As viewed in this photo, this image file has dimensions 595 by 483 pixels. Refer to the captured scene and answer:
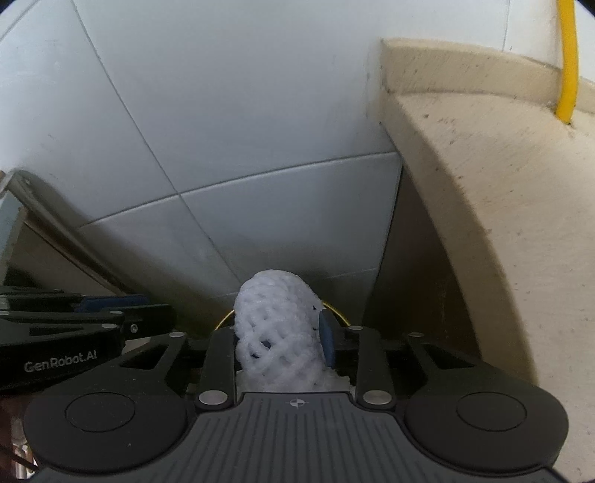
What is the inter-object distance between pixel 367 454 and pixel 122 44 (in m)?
0.241

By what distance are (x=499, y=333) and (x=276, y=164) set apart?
221 millimetres

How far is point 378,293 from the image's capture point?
1.645ft

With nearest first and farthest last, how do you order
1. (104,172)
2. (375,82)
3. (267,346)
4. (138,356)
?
1. (138,356)
2. (267,346)
3. (375,82)
4. (104,172)

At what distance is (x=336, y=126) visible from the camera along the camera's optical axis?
0.717ft

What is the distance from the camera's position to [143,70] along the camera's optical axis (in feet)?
0.479

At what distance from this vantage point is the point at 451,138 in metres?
0.145

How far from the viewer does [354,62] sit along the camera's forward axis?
16.8 centimetres

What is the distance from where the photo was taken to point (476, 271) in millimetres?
123

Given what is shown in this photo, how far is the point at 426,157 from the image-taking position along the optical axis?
0.153 m

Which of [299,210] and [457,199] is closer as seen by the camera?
[457,199]

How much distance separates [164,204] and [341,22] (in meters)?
0.240

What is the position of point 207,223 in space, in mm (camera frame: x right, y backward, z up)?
(-102, -305, 36)

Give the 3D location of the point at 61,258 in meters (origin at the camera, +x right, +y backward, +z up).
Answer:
(-0.300, -0.260, -0.005)

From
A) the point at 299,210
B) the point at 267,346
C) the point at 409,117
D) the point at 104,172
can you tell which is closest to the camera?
the point at 267,346

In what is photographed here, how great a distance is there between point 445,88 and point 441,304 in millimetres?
182

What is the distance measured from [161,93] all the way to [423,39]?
0.665 feet

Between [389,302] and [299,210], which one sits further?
[389,302]

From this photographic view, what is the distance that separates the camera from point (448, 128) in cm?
15.0

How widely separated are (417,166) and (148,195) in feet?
0.816

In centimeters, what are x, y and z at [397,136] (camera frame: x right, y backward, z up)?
(7.7, -19.1, 9.0)

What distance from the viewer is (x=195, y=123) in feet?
0.646

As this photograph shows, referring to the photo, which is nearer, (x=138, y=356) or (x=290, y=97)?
(x=138, y=356)
